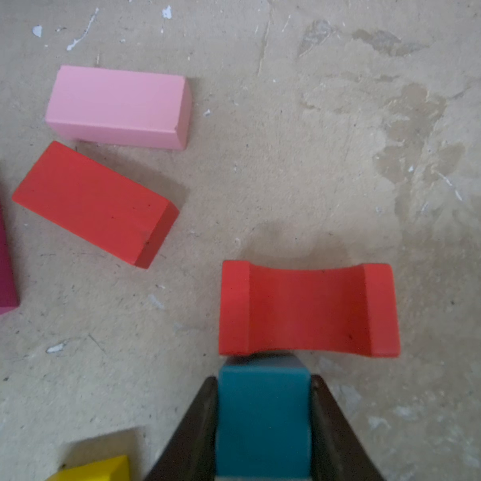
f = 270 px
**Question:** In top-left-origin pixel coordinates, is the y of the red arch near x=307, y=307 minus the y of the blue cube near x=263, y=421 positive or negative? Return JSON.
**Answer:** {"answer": "negative"}

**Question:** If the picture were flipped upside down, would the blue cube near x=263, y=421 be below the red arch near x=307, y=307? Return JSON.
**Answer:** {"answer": "no"}

